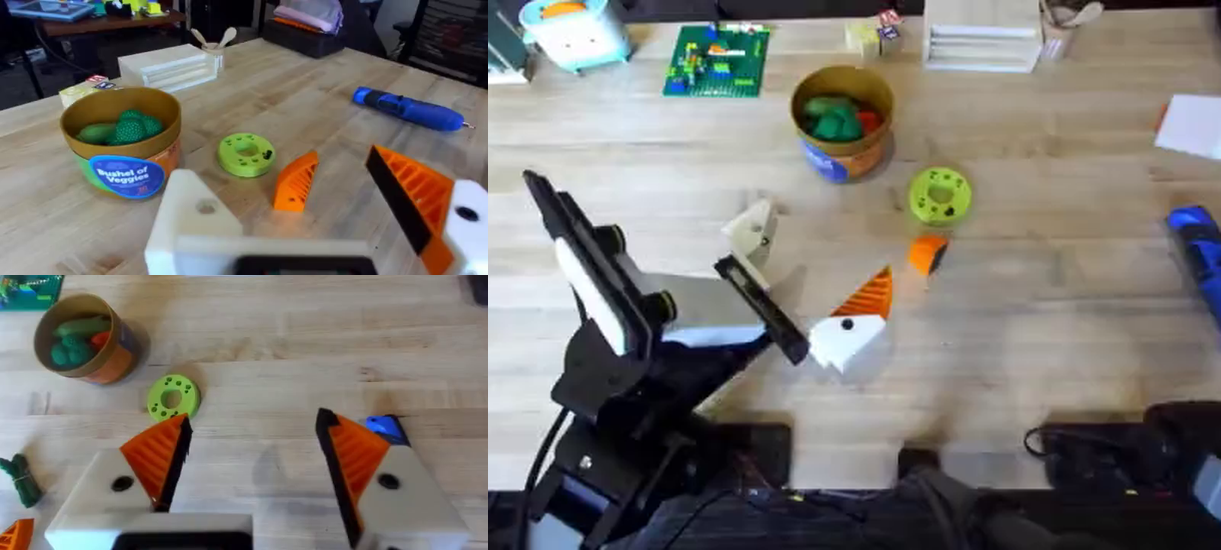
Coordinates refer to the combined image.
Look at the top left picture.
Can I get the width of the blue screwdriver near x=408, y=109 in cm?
4.4 cm.
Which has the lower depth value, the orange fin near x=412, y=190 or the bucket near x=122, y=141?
The orange fin.
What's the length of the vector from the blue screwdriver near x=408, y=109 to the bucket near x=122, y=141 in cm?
53.6 cm.
